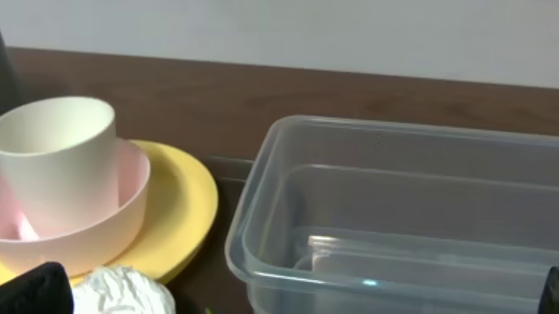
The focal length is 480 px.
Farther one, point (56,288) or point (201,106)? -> point (201,106)
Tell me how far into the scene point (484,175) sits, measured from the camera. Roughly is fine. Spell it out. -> two hundred ninety-five millimetres
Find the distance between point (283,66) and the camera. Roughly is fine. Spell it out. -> six hundred thirteen millimetres
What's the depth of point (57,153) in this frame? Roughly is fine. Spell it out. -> two hundred eighty-three millimetres
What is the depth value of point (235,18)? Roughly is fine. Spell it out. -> five hundred ninety-four millimetres
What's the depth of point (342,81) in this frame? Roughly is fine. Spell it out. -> five hundred seventy-seven millimetres
